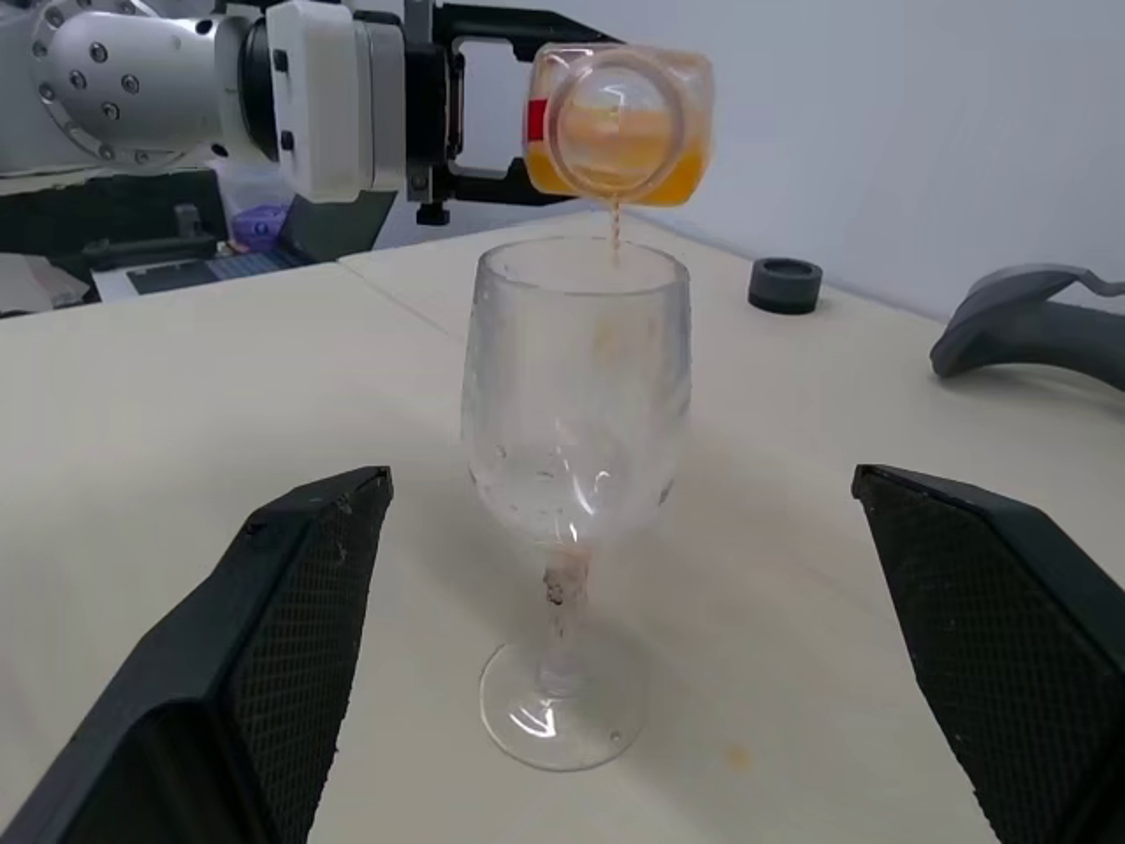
Input: Give the depth of the orange drink relative to the camera.
A. 117 mm
B. 67 mm
C. 205 mm
D. 360 mm
Output: C. 205 mm
Input: width of the orange drink?
A. 57 mm
B. 111 mm
Output: A. 57 mm
